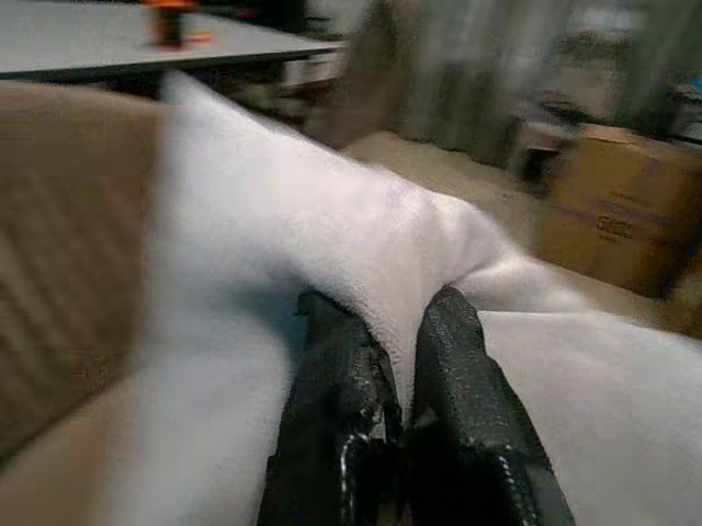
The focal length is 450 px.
Of the two, the surface at (109, 290) and the surface at (675, 399), the one nearest the camera is the surface at (675, 399).
From the lens, the surface at (332, 263) is about seventy-six millimetres away.
The 3D distance between the surface at (675, 399) and the surface at (287, 372) comes to seventy-eight millimetres.
From where the picture was taken, the surface at (245, 447) is about eighty-seven millimetres away.
The surface at (332, 263) lies at a distance from the surface at (344, 301) of about eight millimetres.
From the viewpoint of this photo, the surface at (344, 301) is seventy-two millimetres away.
